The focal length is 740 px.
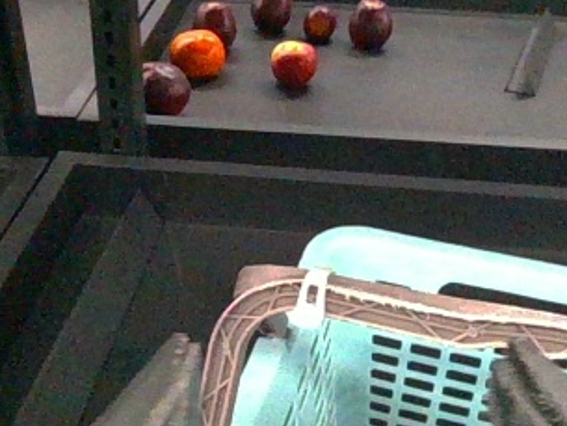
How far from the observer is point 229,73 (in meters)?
1.22

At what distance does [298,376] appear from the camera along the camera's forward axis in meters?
0.43

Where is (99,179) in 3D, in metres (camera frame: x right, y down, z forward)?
(-0.207, -0.038, 0.832)

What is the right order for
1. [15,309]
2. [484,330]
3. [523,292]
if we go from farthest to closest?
[15,309], [523,292], [484,330]

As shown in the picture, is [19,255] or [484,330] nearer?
[484,330]

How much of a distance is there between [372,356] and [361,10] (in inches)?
36.86

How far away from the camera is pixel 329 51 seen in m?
1.31

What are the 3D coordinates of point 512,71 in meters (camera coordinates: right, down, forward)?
(0.389, -0.241, 1.259)

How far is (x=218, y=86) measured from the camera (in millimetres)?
1175

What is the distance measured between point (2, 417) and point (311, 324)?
416mm

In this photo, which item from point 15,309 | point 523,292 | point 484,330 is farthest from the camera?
point 15,309

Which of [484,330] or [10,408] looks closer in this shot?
[484,330]

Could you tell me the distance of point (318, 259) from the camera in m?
0.49

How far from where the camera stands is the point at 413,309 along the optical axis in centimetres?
27.6

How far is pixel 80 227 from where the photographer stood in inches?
32.41

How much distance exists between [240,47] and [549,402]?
1.28 m

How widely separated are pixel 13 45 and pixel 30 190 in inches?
6.67

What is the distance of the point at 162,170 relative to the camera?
820mm

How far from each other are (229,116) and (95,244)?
356 mm

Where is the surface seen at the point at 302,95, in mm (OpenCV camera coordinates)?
(29, -182, 1149)

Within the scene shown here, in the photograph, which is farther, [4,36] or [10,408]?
[4,36]

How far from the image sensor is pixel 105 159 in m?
0.84

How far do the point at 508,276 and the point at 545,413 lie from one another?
0.42 m
